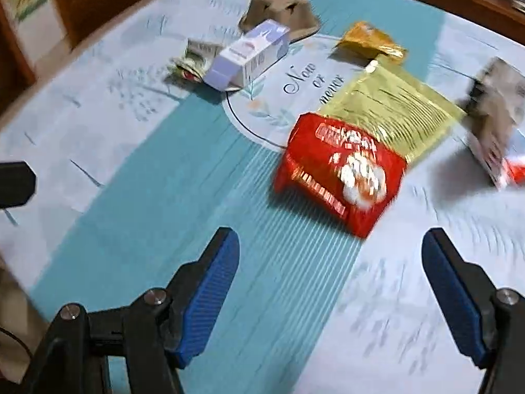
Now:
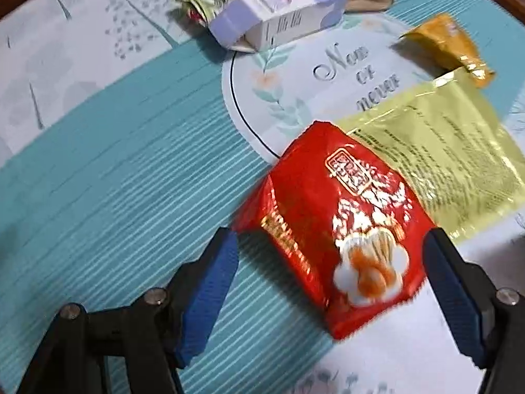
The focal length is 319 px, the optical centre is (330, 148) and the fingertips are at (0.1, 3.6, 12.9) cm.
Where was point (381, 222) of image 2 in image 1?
[360, 157]
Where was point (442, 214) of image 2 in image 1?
[396, 145]
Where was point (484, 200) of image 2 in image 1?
[422, 130]
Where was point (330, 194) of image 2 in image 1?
[325, 150]
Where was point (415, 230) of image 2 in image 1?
[382, 157]
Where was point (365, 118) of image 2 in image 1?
[329, 107]
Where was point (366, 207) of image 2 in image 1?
[349, 151]
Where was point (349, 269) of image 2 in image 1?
[352, 187]
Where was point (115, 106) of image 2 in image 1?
[156, 153]
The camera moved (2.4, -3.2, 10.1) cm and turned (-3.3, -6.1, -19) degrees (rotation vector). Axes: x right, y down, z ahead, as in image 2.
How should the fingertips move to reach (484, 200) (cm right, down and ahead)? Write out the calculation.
Same point in image 1: (422, 130)
Lens distortion: too large to triangulate
Estimated depth ≈ 18.3 cm
Right of the camera ≈ 9.8 cm
Down from the camera ≈ 3.3 cm
From the fingertips = (right, down, depth) - fingertips = (9.8, 3.3, 18.3) - (0.1, 3.6, 12.9) = (9.7, -0.3, 5.4) cm
Between the fingers? no
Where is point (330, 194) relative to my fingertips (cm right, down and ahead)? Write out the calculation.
Same point in image 1: (325, 150)
Lens distortion: small
Without the rotation = (325, 150) rotated by (3.3, 6.1, 19) degrees = (361, 136)
Disparity in y = 136 - 194 = -58 px
Pixels from centre = 136 - 148 = -12 px
Depth = (focal length * move down - pixels from centre * move ahead) / disparity = (319 * (-3.2) - (-12) * 10.1) / (-58) = (-1020.8 - (-121.2)) / (-58) = -899.6 / (-58) = 15.5 cm
Right of the camera = (x - centre x) * depth / focal length = (330 - 330) * 15.5 / 319 = 0.0 cm
Down from the camera = (y - centre y) * depth / focal length = (194 - 148) * 15.5 / 319 = 2.2 cm
From the fingertips = (right, down, depth) - fingertips = (0.0, 2.2, 15.5) - (0.1, 3.6, 12.9) = (-0.1, -1.4, 2.6) cm
Between the fingers? no
